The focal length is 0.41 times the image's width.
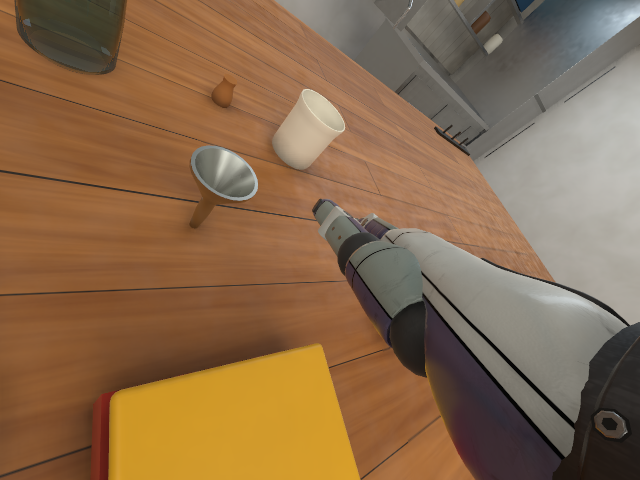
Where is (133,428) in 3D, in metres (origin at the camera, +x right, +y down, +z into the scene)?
(-0.123, 0.124, 0.184)

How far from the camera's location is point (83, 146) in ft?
1.11

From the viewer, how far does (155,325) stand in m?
0.29

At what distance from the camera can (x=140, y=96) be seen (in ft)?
1.42

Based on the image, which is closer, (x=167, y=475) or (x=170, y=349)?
(x=167, y=475)

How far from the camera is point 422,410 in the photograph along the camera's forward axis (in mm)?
470

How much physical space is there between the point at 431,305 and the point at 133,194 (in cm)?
38.4

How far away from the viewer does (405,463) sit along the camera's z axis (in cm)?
39.6

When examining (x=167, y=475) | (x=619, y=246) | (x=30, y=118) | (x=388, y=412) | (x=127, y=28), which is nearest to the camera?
(x=167, y=475)

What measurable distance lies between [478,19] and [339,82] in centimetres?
354.8

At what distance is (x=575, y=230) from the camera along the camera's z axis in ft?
11.20

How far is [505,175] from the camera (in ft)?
13.14

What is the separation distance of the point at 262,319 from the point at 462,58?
556.2 cm

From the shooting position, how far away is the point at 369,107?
1.19 metres

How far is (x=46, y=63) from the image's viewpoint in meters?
0.36

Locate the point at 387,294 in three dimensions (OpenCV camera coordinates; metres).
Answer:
(0.021, 0.017, 0.087)

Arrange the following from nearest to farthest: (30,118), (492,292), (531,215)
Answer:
(492,292) < (30,118) < (531,215)

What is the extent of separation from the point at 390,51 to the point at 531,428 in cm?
348.1

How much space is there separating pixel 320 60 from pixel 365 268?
1226 millimetres

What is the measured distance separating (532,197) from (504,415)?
4.70 meters

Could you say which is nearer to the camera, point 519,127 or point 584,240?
point 584,240

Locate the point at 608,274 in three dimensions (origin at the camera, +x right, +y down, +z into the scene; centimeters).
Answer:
(328.4, 39.3, 318.2)

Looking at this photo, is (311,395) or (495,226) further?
(495,226)
